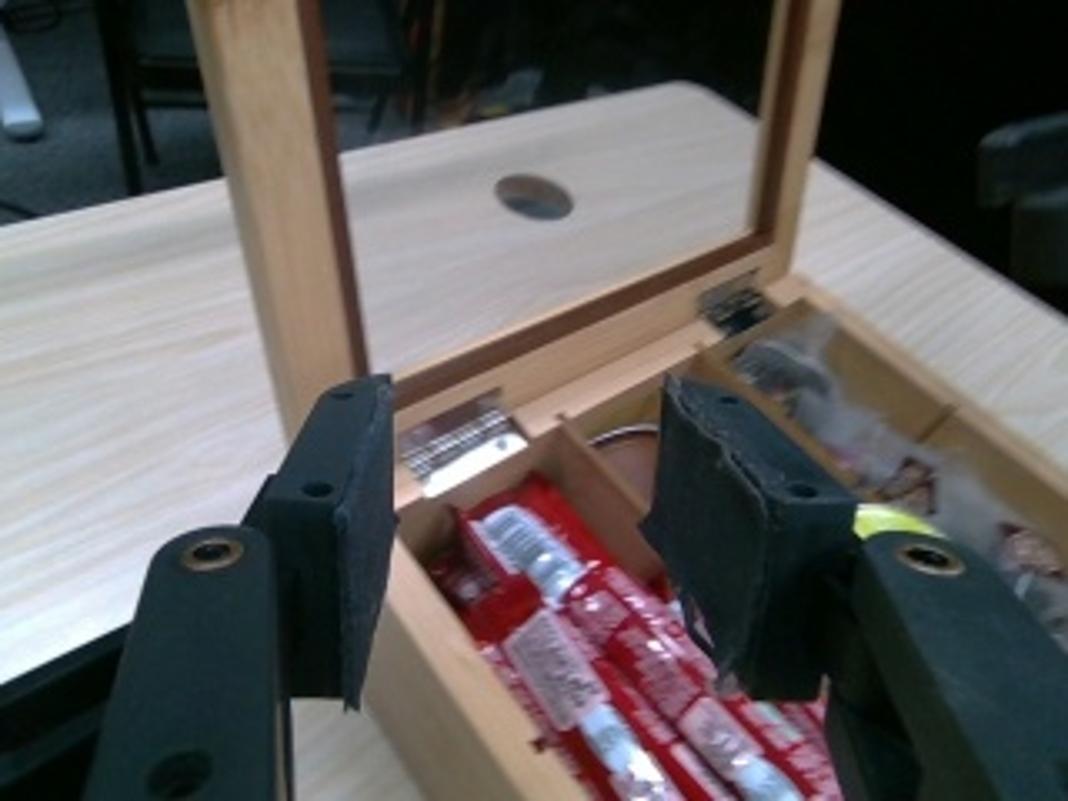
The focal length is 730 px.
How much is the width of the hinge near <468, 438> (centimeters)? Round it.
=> Approximately 2 cm.
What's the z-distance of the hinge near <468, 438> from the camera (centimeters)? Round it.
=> Somewhere near 22 cm.
